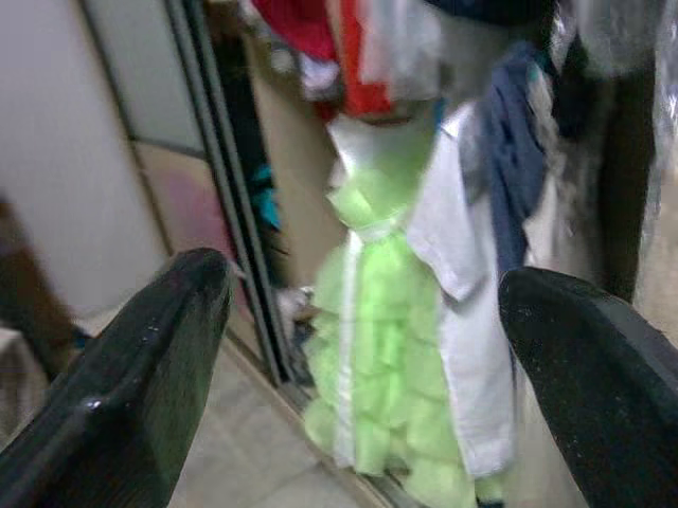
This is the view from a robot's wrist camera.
Between the surface at (496, 162) and the green dress located at (386, 348), the one closer to the camera is the surface at (496, 162).
In camera coordinates, the surface at (249, 168) has a depth of 0.987 m.
The camera is separated from the surface at (538, 167) by 0.482 m.
The estimated depth of the surface at (530, 132) from the camera is 0.466 m.
Relative to the camera, the surface at (242, 267) sits at a depth of 0.996 m.
The depth of the surface at (271, 328) is 1.063 m.
The photo places the surface at (314, 455) at a depth of 1.031 m.
